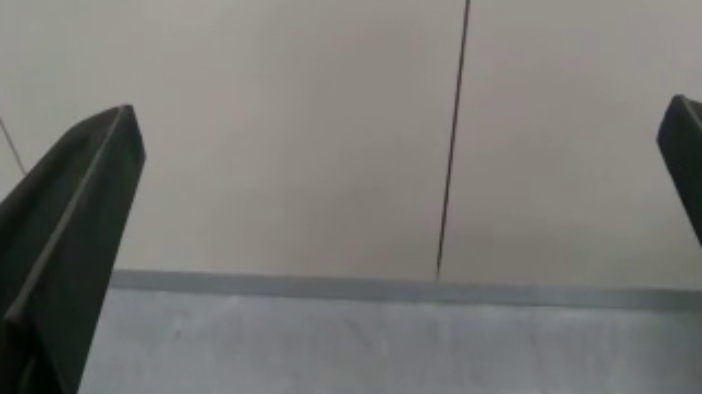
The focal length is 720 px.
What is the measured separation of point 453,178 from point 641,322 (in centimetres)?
34.3

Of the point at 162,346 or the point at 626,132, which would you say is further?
the point at 162,346

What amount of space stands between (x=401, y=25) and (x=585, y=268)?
332mm

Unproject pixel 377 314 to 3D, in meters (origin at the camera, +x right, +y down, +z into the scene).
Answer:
(0.028, 0.134, 0.818)

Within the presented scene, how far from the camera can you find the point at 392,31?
0.505m

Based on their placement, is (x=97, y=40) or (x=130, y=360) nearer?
(x=97, y=40)

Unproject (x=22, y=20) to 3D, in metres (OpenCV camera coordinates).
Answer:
(-0.245, -0.131, 0.516)

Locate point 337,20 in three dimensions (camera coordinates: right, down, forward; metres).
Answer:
(-0.010, -0.126, 0.500)

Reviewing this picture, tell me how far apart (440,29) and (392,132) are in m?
0.106

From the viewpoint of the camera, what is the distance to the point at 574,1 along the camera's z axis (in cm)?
47.6

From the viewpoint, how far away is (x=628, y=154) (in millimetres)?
580

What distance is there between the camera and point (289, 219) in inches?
26.20

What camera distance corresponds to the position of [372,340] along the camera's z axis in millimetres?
801

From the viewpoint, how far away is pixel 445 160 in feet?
1.962

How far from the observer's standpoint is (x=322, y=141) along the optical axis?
0.588 meters

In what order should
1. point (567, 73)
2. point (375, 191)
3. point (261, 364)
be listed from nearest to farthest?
point (567, 73), point (375, 191), point (261, 364)

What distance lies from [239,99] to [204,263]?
8.69 inches

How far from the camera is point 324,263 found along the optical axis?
710 mm

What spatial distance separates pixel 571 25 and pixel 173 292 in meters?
0.555

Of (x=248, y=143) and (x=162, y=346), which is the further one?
(x=162, y=346)

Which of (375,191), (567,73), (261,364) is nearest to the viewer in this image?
(567,73)

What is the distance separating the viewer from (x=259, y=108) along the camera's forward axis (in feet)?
1.855

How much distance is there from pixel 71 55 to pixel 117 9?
0.062 meters
